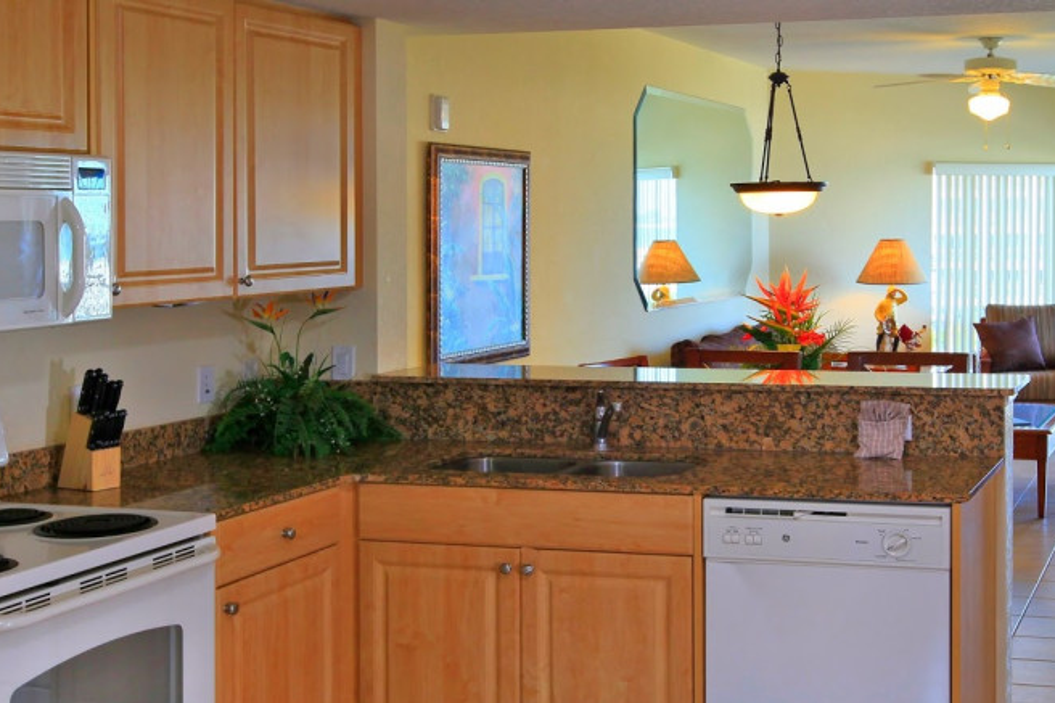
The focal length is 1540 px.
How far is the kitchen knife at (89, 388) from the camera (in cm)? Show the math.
Opposite edges: (97, 368), (81, 414)
Physical size across the view ≈ 11.8 cm
Size in pixels = √((97 − 81)² + (414 − 368)²) = 49 px
Depth = focal length × physical size / size in pixels = 1540 × 11.8 / 49 = 370.9 cm
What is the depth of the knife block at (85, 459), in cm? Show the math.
Opposite edges: (89, 416), (89, 492)
Physical size across the view ≈ 18.0 cm
Size in pixels = 492 − 416 = 76 px
Depth = focal length × physical size / size in pixels = 1540 × 18.0 / 76 = 364.7 cm
